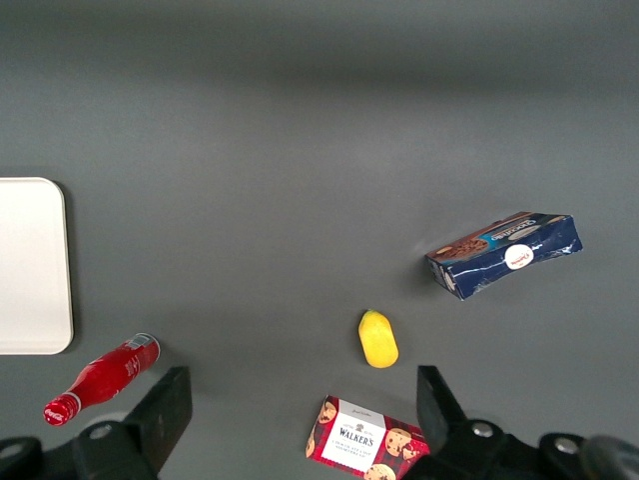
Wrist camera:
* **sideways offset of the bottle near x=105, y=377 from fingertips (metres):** left: 0.26
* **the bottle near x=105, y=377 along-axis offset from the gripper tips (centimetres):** 29
